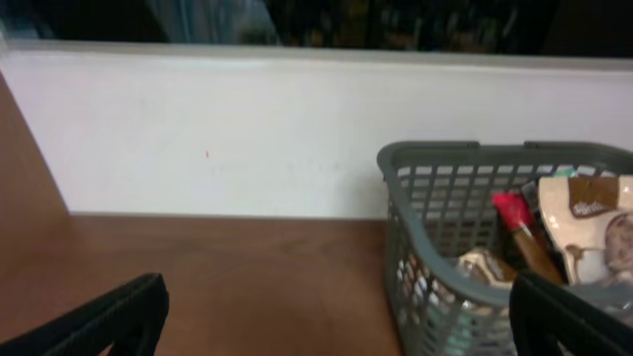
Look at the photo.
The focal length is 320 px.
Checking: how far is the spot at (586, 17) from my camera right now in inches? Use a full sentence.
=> The estimated depth of the spot at (586, 17) from the camera is 24.4 inches.
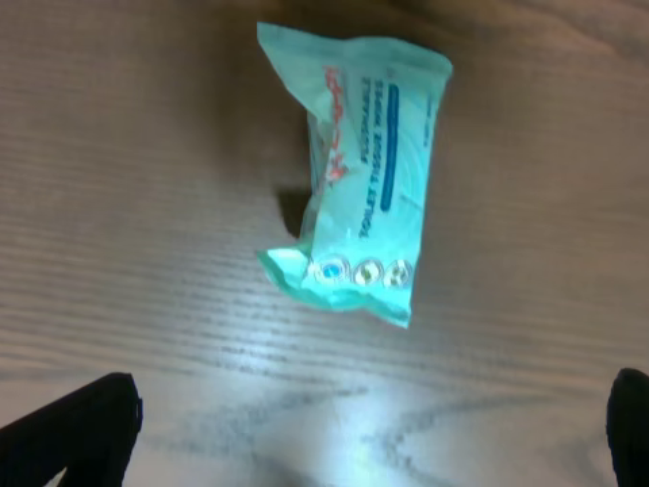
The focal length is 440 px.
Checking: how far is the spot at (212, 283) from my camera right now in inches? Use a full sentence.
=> The estimated depth of the spot at (212, 283) from the camera is 8.7 inches.
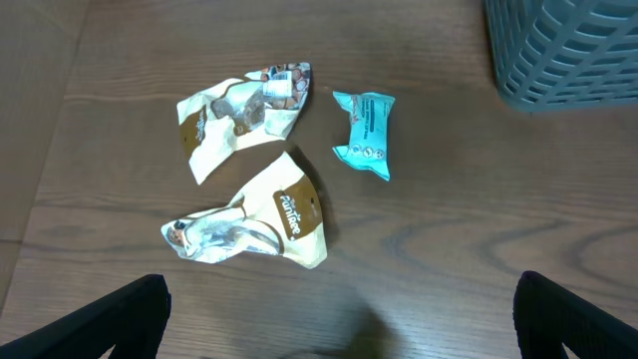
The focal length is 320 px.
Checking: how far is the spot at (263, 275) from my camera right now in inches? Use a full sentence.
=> The estimated depth of the spot at (263, 275) from the camera is 17.1 inches.
